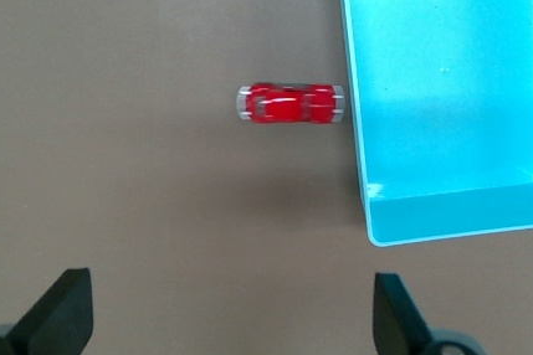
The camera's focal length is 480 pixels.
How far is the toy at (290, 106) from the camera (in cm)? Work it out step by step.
Actual size ~ 4.0 cm
Edge pixels: (290, 86), (290, 122)
Size in pixels = 122 - 86 = 36 px
Distance from the camera = focal length * actual size / size in pixels = 480 * 4.0 / 36 = 53.3 cm
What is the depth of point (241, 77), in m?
0.568
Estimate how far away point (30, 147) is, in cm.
58.7
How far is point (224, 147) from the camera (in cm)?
58.2
